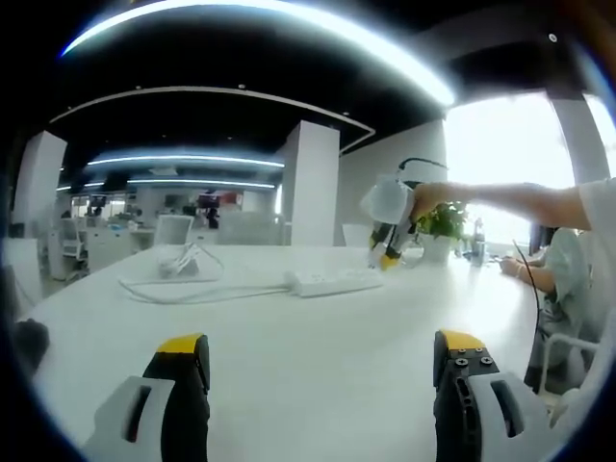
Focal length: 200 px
Say the depth of the spot at column 383, row 166. (in meters) A rough figure will do.
=> 2.9 m.
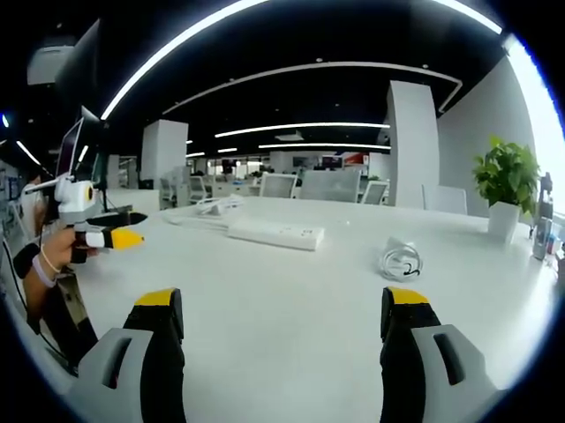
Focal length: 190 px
Say the depth of the spot at column 178, row 226. (in meters) A rough figure will do.
=> 0.5 m.
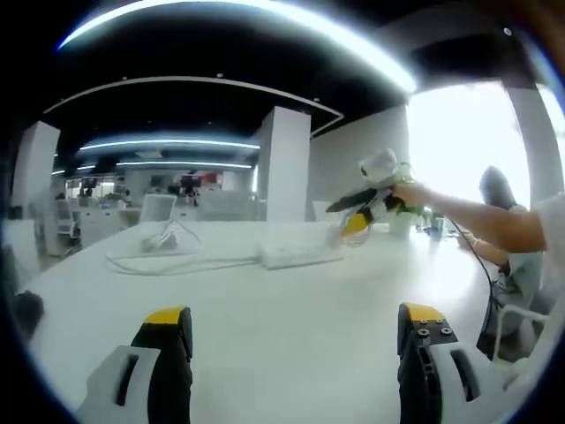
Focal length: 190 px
Say the depth of the spot at column 260, row 187. (in meters) A rough figure will do.
=> 3.0 m.
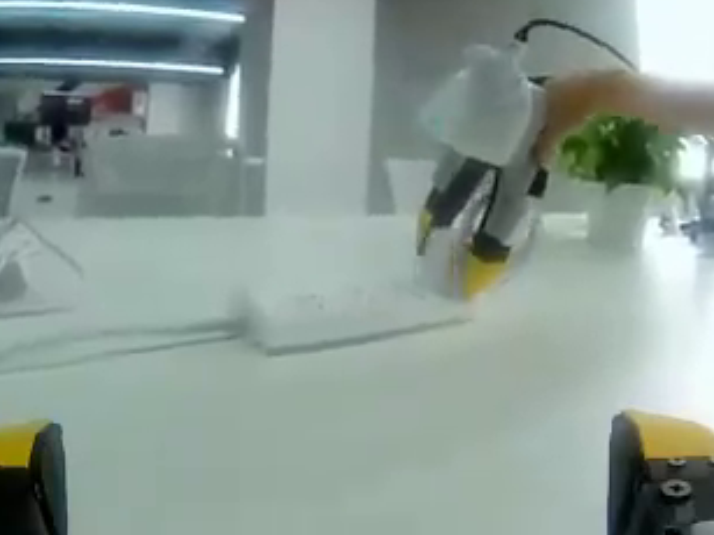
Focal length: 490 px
Say the depth of the spot at column 389, row 19. (in meters) A rough figure will do.
=> 3.7 m.
